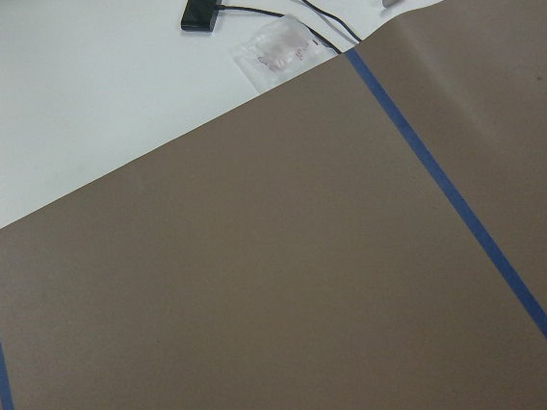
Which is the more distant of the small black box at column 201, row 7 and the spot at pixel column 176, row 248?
small black box at column 201, row 7
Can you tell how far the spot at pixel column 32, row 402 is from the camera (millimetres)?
359
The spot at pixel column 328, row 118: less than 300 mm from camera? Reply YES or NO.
NO.
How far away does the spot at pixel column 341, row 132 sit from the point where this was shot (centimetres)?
40
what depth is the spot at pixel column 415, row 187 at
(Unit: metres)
0.37
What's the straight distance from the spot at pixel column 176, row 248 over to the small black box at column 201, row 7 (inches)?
14
